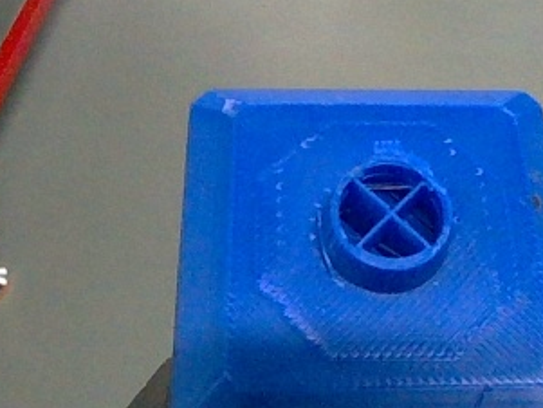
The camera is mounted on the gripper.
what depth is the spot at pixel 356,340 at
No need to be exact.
That's 74 mm.

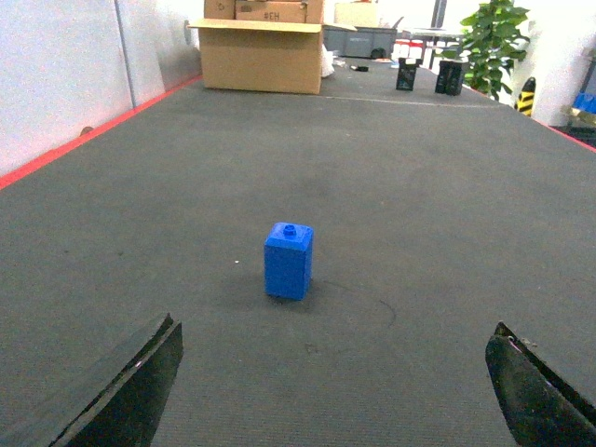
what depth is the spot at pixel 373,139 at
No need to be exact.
That's 966 mm.

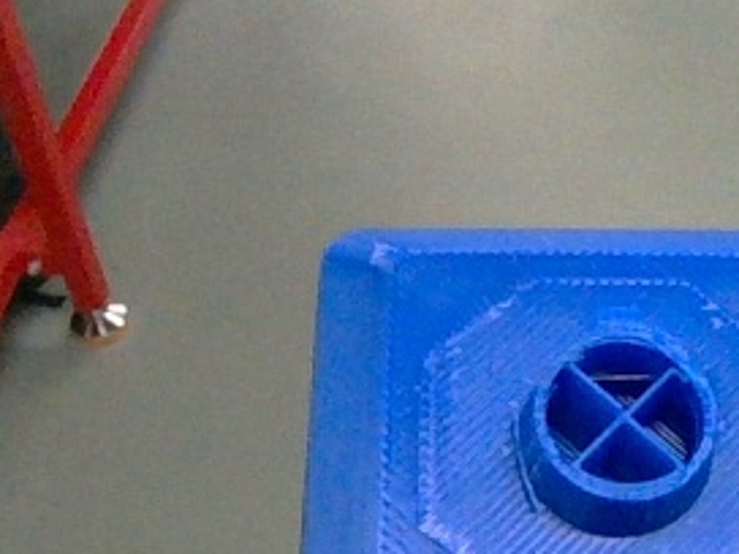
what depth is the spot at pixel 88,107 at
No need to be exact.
That's 1789 mm.

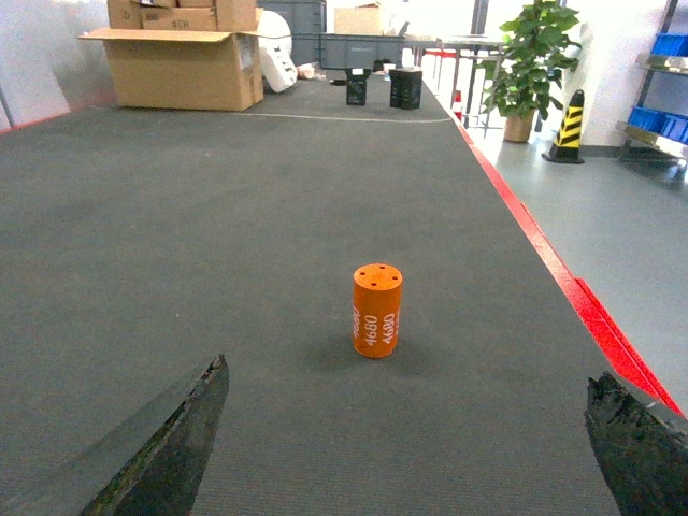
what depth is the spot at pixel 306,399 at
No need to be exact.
That's 357 mm.

